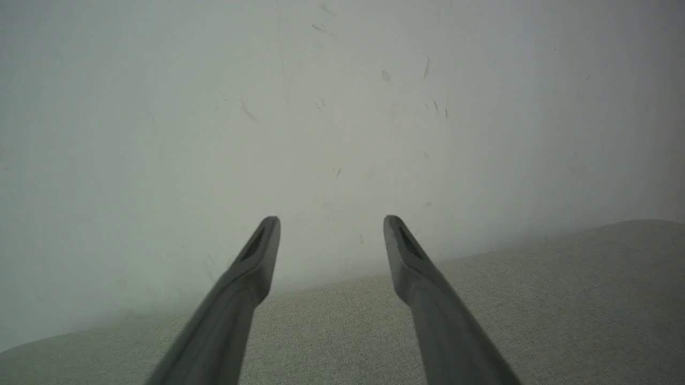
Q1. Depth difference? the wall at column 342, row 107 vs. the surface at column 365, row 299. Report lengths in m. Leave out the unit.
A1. 0.088

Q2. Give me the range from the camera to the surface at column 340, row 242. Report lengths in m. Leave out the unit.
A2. 0.462

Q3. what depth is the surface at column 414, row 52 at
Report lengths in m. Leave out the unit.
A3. 0.375

